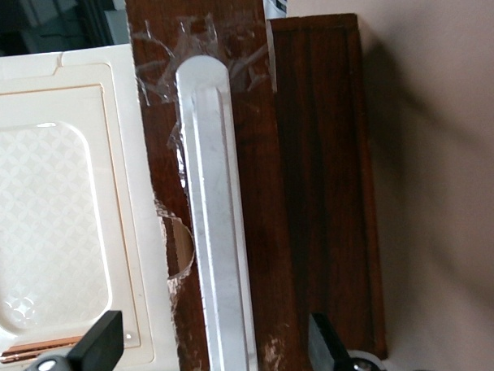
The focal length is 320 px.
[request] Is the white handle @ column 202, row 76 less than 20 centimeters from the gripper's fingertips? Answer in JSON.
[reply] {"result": true}
